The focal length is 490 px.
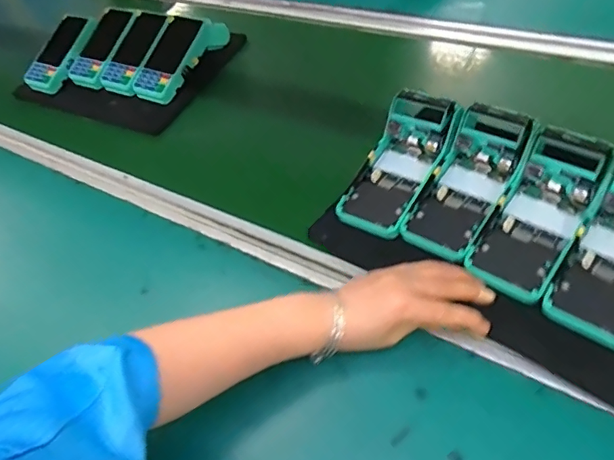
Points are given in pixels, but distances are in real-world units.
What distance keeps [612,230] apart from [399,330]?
0.229 meters

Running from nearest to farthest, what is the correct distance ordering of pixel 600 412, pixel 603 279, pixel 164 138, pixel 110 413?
pixel 110 413 → pixel 600 412 → pixel 603 279 → pixel 164 138

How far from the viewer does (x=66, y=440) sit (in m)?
0.294

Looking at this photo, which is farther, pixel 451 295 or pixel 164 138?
pixel 164 138

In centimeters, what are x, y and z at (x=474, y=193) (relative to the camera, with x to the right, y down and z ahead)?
(17.9, -3.9, 52.5)

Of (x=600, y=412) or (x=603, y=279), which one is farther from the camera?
(x=603, y=279)

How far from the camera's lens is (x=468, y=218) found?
50.1 centimetres

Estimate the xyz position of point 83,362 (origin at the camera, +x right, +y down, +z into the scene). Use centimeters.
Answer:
(-16.6, 9.9, 36.5)

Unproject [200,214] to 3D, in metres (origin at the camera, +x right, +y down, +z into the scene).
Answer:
(-0.126, -0.018, 0.581)

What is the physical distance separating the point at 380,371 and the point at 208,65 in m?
0.557

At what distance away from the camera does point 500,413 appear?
0.407 m

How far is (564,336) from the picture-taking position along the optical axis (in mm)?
422

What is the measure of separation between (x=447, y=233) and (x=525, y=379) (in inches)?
6.03

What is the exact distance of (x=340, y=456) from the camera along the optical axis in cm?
41.0

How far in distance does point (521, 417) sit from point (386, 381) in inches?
4.39

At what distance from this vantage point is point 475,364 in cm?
42.9

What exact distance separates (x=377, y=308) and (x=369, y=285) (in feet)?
0.075

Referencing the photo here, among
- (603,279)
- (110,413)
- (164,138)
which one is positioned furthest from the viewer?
(164,138)

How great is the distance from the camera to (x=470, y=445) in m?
0.402

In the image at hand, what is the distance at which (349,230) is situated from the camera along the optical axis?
534 millimetres

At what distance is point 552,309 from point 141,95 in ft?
2.095

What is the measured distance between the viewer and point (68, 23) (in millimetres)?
843

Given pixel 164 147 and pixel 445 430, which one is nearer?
pixel 445 430
